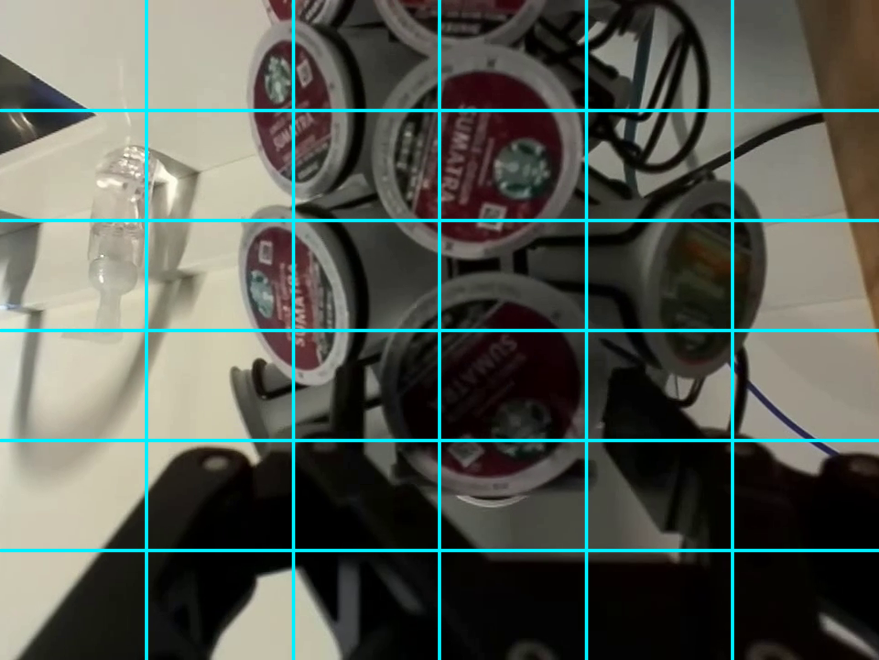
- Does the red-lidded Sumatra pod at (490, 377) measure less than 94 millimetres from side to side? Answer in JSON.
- {"answer": true}
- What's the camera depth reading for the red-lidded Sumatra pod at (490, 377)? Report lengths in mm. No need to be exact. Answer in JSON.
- {"answer_mm": 146}
